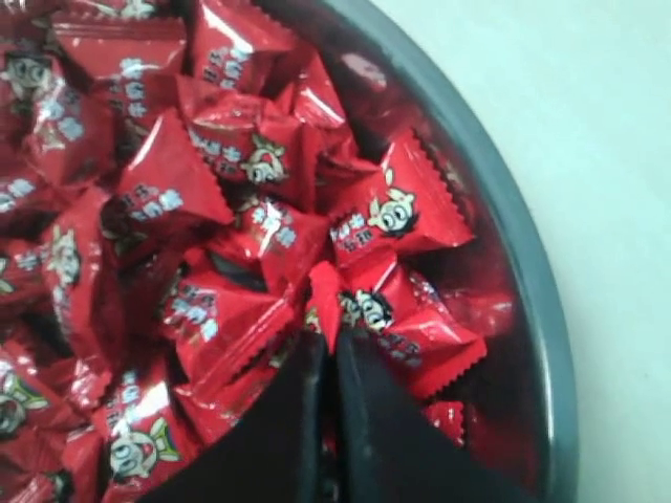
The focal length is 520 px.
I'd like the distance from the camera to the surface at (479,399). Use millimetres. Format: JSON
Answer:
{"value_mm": 125}
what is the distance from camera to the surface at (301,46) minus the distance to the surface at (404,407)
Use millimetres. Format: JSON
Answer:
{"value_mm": 44}
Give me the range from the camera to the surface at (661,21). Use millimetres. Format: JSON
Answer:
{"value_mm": 168}
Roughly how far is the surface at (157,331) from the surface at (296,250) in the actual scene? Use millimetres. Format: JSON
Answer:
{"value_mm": 39}
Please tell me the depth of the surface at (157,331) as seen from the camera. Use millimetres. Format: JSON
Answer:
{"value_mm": 126}
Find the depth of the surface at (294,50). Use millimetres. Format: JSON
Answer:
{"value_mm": 127}
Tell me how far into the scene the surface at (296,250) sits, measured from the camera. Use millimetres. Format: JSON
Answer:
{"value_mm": 129}
